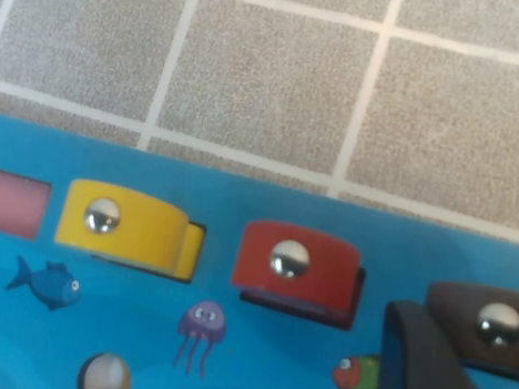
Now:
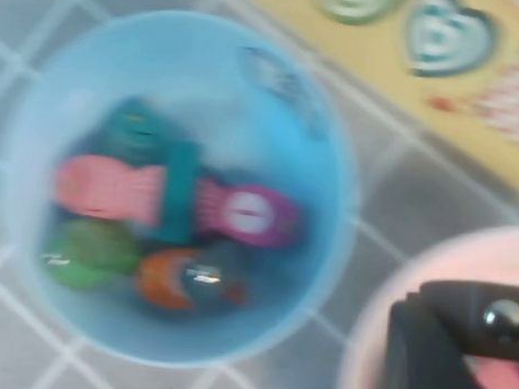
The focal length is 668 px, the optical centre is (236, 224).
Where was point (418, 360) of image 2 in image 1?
on the gripper
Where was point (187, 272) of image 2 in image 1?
out of view
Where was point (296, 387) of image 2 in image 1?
out of view
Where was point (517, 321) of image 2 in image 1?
moved
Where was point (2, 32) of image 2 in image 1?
out of view
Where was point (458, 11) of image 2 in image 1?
out of view
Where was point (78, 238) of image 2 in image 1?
out of view
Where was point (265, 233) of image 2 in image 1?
out of view
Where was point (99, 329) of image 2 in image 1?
out of view
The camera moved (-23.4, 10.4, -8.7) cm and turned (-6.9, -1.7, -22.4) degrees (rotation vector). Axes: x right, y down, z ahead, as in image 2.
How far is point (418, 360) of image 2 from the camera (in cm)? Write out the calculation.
Same point in image 1: it moves with the camera, so can't triangulate
Depth ≈ 9.2 cm
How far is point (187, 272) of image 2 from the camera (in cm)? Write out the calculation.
Same point in image 1: out of view, so can't triangulate
Depth ≈ 24.5 cm
